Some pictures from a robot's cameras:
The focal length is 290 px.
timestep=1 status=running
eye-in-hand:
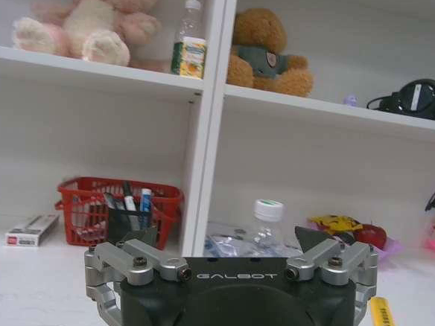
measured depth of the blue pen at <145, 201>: 54.1 cm.
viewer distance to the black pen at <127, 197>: 53.8 cm.
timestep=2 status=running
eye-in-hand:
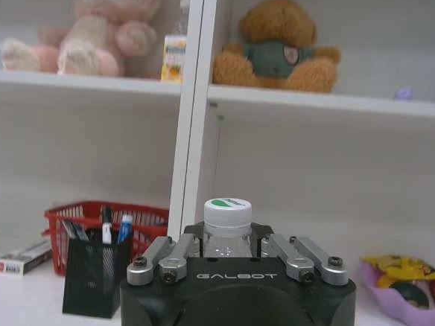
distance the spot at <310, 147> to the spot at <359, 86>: 16.9 cm.
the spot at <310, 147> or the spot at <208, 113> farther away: The spot at <310, 147>.
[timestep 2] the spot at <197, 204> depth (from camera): 43.2 cm.
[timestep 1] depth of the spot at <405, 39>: 84.2 cm.
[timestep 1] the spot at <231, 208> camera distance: 79.8 cm.
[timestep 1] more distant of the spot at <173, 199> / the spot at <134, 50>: The spot at <134, 50>.
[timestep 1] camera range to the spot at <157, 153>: 74.3 cm.
